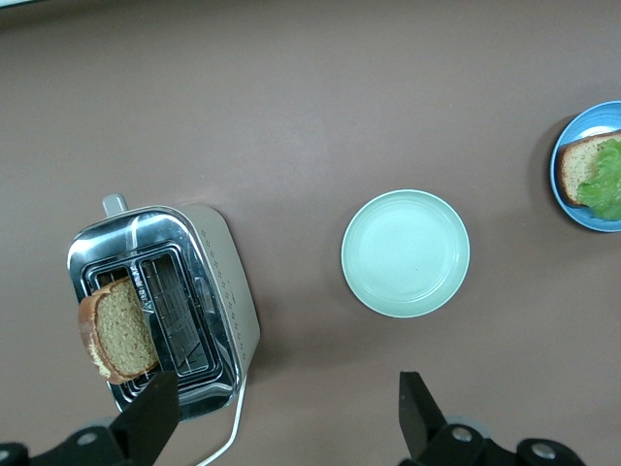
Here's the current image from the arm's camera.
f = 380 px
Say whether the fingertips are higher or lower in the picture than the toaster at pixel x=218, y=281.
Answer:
lower
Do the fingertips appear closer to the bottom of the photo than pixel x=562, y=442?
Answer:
no
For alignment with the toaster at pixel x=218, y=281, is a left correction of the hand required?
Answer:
yes
